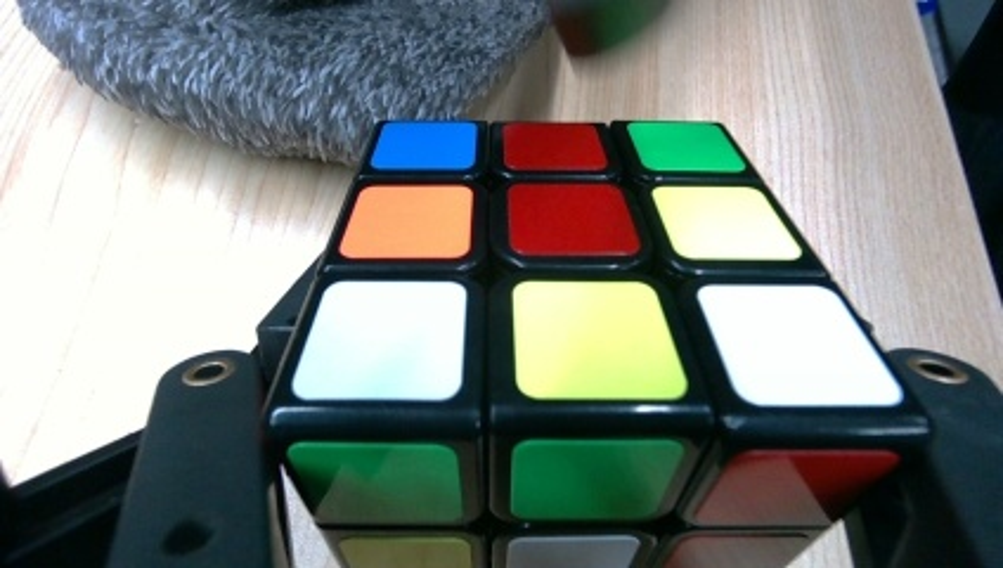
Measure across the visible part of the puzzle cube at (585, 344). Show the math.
Actual span ~ 6.3 cm
Opposite edges: (289, 344), (874, 344)
Span in pixels = 874 - 289 = 585 px
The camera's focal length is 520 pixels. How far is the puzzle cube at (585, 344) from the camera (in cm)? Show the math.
Depth = focal length * actual span / span in pixels = 520 * 6.3 / 585 = 5.6 cm
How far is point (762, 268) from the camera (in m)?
0.062
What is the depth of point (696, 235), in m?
0.065
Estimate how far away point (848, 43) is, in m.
0.161
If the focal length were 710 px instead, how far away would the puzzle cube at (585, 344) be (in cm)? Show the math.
Depth = focal length * actual span / span in pixels = 710 * 6.3 / 585 = 7.6 cm
